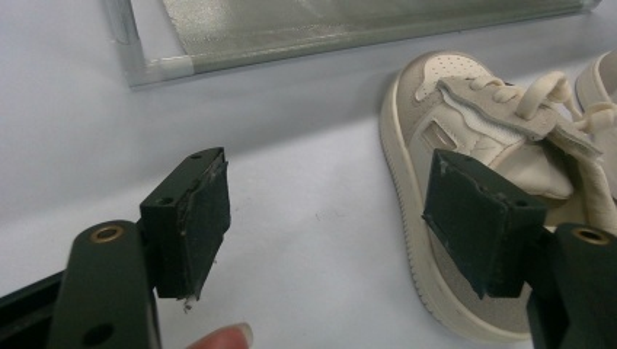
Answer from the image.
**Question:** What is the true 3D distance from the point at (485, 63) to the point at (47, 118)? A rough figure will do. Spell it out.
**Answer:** Three hundred one millimetres

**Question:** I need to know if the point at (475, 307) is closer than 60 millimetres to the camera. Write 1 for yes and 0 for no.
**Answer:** 0

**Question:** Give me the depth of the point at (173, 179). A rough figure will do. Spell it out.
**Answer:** Eighty-two millimetres

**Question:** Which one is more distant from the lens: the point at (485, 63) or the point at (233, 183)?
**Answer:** The point at (485, 63)

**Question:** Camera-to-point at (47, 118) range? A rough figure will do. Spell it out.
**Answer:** One hundred fifty-two millimetres

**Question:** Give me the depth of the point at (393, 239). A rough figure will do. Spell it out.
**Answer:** One hundred sixty-one millimetres

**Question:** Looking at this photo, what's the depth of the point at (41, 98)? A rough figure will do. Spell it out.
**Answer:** One hundred fifty-seven millimetres

